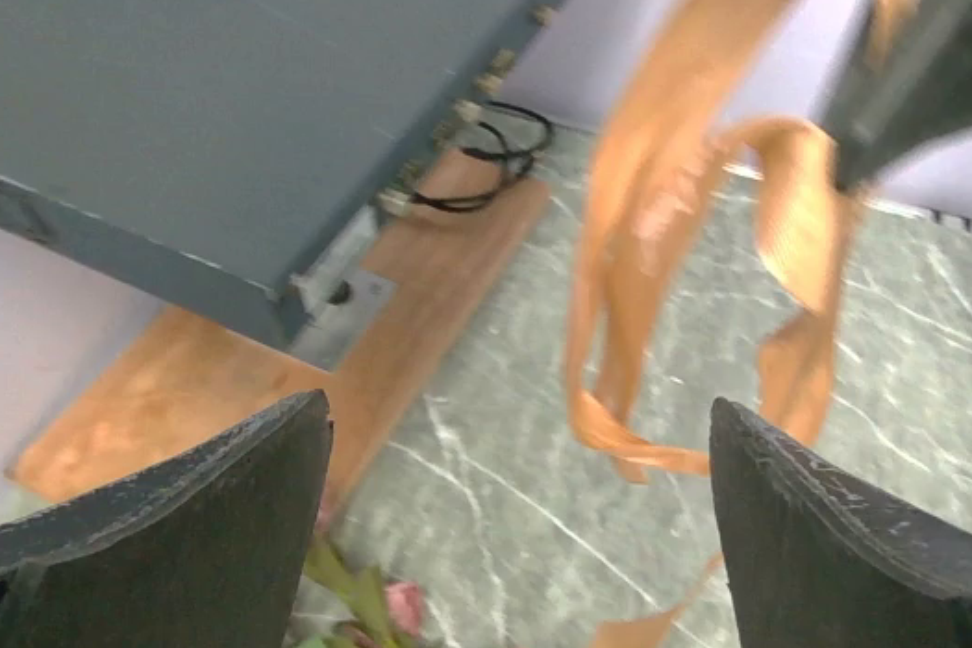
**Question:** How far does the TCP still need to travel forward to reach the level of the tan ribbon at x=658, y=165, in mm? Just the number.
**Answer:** 57

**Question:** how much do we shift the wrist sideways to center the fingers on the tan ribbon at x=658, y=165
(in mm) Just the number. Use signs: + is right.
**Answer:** 29

